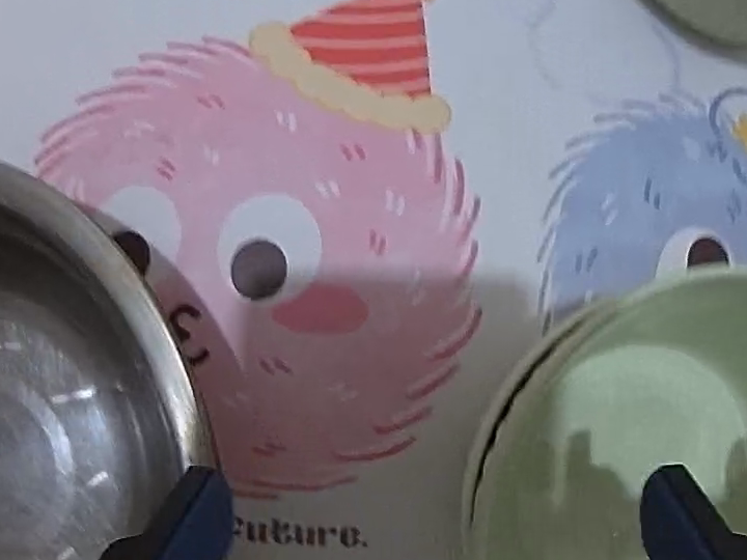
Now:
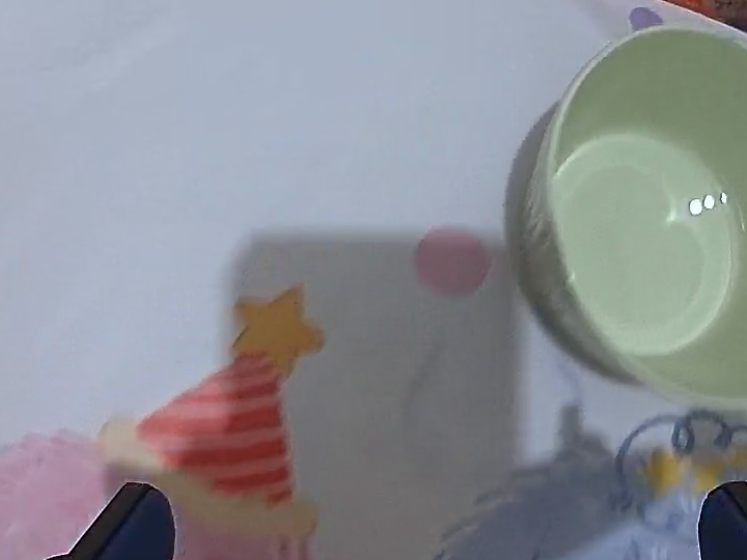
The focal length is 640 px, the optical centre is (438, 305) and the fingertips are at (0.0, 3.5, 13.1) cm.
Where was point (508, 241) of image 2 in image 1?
out of view
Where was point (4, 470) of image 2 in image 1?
[143, 73]
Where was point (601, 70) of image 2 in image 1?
out of view
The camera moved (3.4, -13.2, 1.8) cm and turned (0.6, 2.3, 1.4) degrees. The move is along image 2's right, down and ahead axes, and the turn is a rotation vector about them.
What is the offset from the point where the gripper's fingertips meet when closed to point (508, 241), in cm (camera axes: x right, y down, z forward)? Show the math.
In image 1: out of view, so can't triangulate
Depth ≈ 21.9 cm
Right of the camera = (x - centre x) * depth / focal length = (508 - 438) * 21.9 / 640 = 2.4 cm
Down from the camera = (y - centre y) * depth / focal length = (241 - 305) * 21.9 / 640 = -2.2 cm
Offset = (right, down, depth) - fingertips = (2.4, -2.2, 21.9) - (0.0, 3.5, 13.1) = (2.4, -5.7, 8.8) cm
Between the fingers? no
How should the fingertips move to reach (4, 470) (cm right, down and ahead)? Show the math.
In image 1: (143, 73)
Lens distortion: too large to triangulate
Depth ≈ 17.6 cm
Right of the camera ≈ -14.7 cm
Down from the camera ≈ 5.6 cm
Offset = (right, down, depth) - fingertips = (-14.7, 5.6, 17.6) - (0.0, 3.5, 13.1) = (-14.7, 2.1, 4.5) cm
Between the fingers? no
